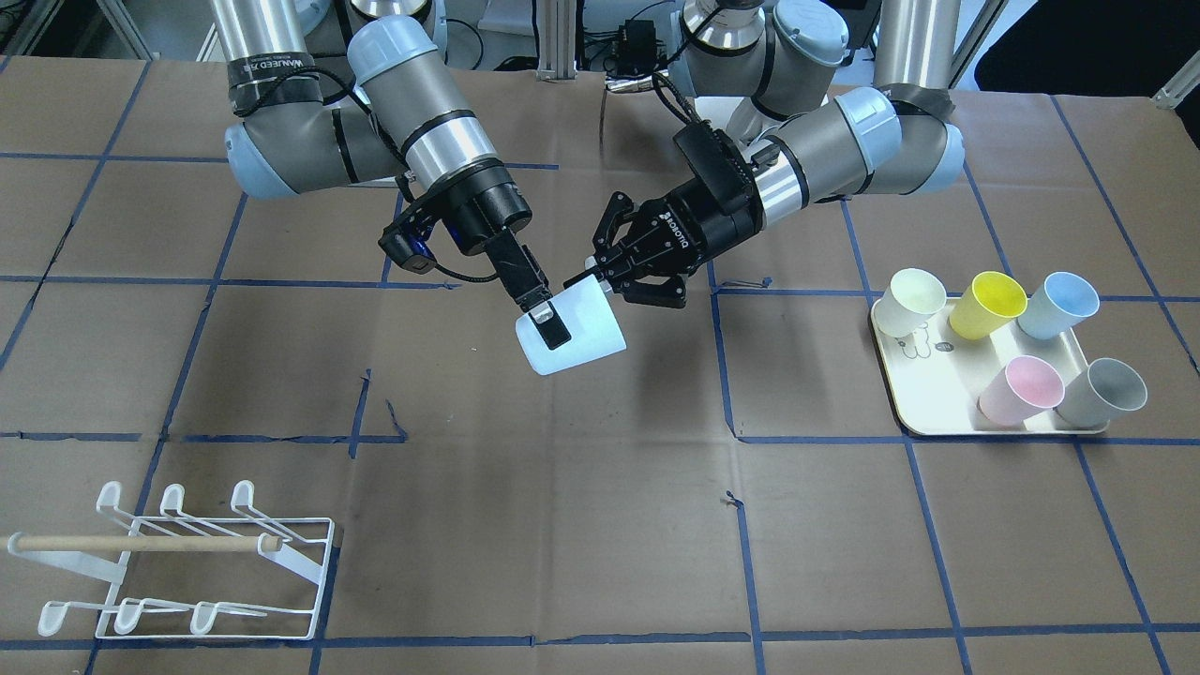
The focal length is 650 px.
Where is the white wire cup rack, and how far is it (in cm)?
(144, 619), 71.6 cm
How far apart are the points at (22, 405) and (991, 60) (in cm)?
281.2
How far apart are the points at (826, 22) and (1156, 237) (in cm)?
67.9
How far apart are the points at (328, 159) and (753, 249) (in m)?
0.636
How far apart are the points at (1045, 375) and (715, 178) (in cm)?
61.3
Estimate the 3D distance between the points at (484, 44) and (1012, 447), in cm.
206.8
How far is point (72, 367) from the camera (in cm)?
86.8
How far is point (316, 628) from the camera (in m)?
0.723
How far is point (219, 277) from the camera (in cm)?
95.0
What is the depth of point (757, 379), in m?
0.910
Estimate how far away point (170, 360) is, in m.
0.885
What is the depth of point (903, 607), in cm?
76.9
